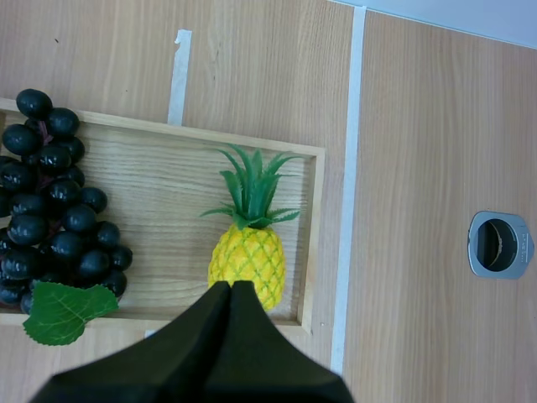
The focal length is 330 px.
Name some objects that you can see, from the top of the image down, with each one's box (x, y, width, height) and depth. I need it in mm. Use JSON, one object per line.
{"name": "black grape bunch", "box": [0, 89, 133, 224], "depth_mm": 214}
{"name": "wooden tray", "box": [76, 111, 249, 224], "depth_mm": 267}
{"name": "yellow toy pineapple", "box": [203, 144, 97, 167], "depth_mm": 225}

